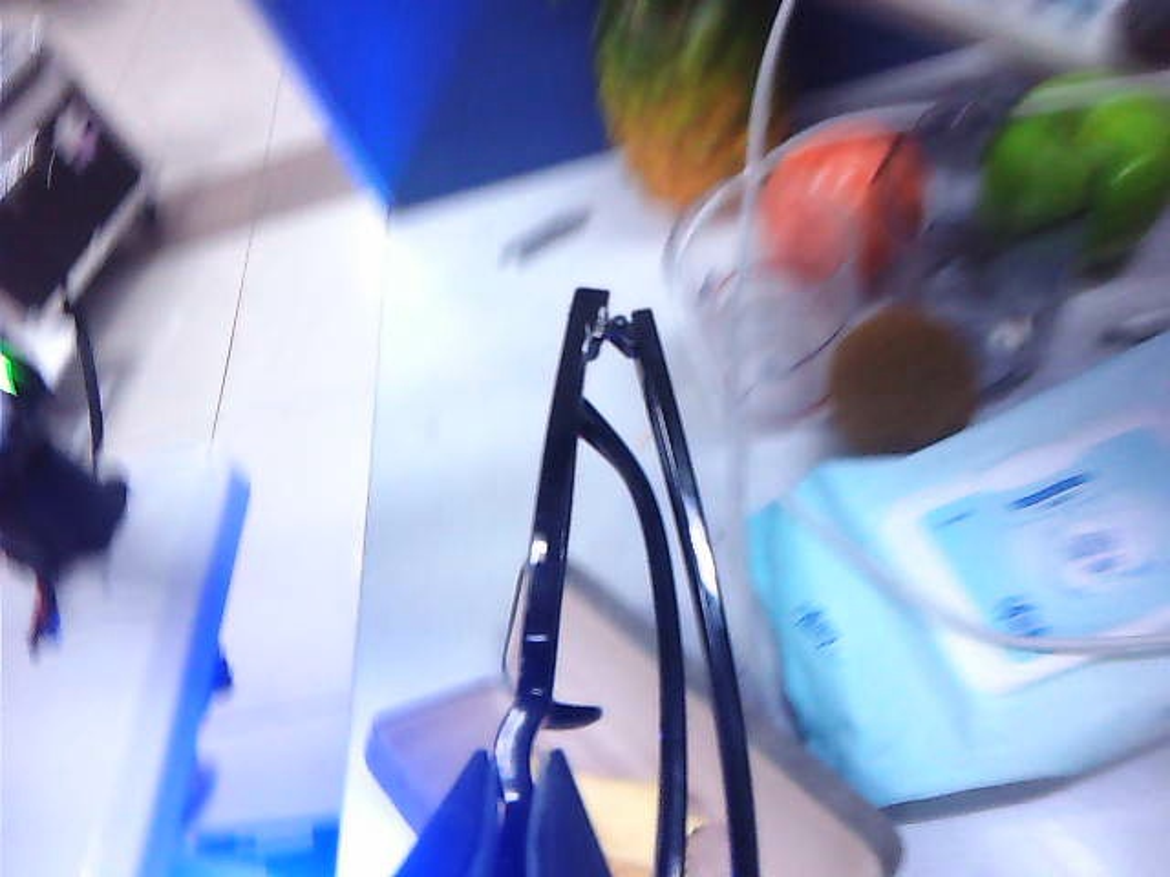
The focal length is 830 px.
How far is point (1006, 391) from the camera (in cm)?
37.1
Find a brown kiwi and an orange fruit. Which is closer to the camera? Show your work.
Brown kiwi: pixel (900, 373), depth ≈ 31.6 cm
Orange fruit: pixel (834, 194), depth ≈ 35.8 cm
Compare the depths: 31.6 < 35.8
Closer to the camera: brown kiwi
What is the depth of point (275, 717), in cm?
125.5
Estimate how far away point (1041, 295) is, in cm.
38.5
